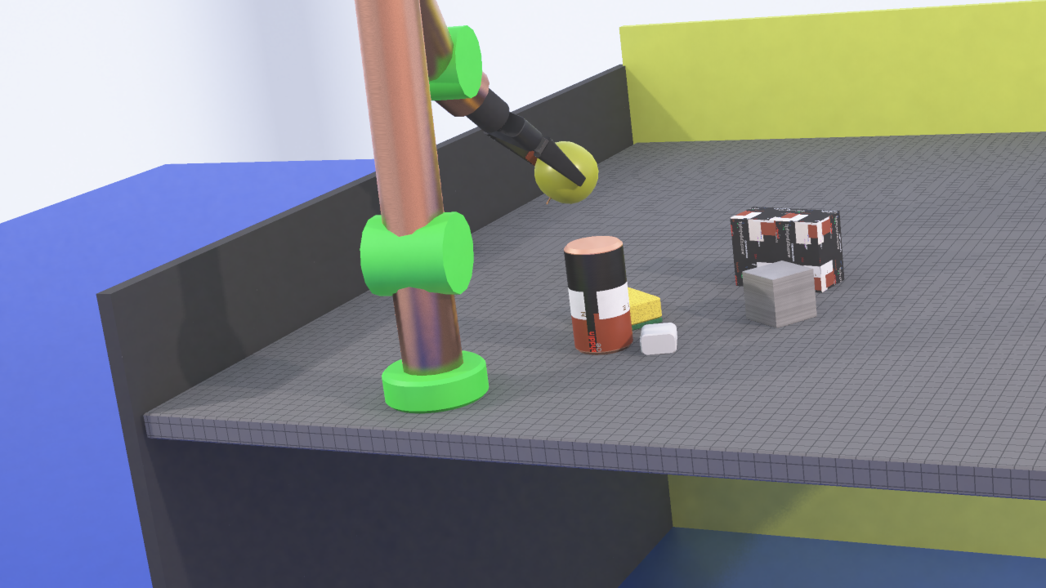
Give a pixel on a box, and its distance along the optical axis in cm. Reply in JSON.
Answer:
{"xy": [789, 242], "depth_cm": 202.3}

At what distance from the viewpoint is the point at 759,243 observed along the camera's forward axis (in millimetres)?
2051

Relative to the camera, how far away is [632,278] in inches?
85.97

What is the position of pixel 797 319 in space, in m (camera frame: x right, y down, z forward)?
(0.311, 0.029, 1.915)

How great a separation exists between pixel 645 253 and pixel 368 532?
1.756ft

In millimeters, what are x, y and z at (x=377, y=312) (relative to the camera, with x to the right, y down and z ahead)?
(-186, 24, 2170)

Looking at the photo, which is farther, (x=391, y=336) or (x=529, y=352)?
(x=391, y=336)

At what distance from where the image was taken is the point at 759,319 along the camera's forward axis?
192.8 centimetres

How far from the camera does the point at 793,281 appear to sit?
1.90m

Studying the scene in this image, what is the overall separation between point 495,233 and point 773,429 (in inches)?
38.77

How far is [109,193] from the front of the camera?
24.642 feet

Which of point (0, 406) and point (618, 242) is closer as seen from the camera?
point (618, 242)

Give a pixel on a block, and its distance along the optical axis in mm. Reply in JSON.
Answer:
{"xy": [780, 294], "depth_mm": 1896}

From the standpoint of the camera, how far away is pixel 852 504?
122.00 inches

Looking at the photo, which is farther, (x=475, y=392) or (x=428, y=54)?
(x=428, y=54)

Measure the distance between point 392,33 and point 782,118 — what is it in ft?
4.54

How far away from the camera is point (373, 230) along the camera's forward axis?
1751mm

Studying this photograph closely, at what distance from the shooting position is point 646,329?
187.4 centimetres

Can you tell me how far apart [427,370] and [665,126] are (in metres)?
1.38
